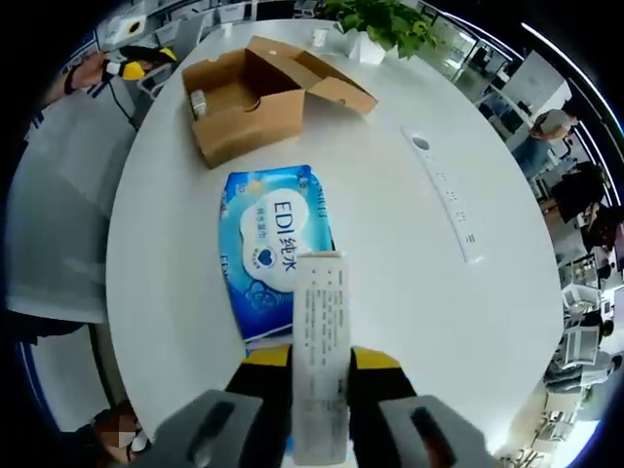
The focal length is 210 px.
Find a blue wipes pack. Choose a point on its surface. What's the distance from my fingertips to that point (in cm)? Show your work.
Where the fingertips would meet: at (338, 335), depth ≈ 12.8 cm
Blue wipes pack: at (274, 212), depth ≈ 20.7 cm
Forward = object depth - fingertip depth = 20.7 - 12.8 = 7.9 cm
Right of the fingertips ≈ -6.0 cm
Down from the fingertips ≈ -9.6 cm
Distance = √(forward² + right² + down²) = √(7.9² + (-6.0)² + (-9.6)²) = 13.8 cm
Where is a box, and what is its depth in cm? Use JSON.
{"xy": [256, 85], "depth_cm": 32.2}
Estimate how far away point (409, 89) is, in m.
0.433
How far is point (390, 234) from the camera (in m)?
0.263
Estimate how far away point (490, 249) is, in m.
0.294
